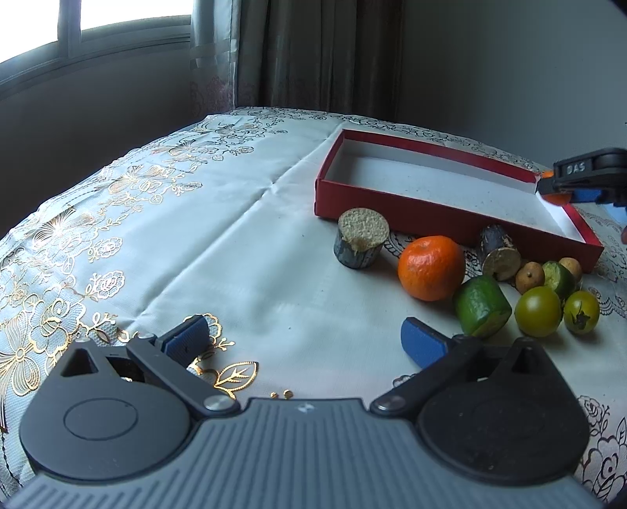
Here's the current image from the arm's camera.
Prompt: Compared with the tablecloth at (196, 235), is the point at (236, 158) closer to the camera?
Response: No

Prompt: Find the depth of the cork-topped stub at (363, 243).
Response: About 0.184 m

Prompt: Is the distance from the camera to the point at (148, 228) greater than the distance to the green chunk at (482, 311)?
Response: Yes

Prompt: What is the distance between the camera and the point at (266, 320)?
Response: About 0.161 m

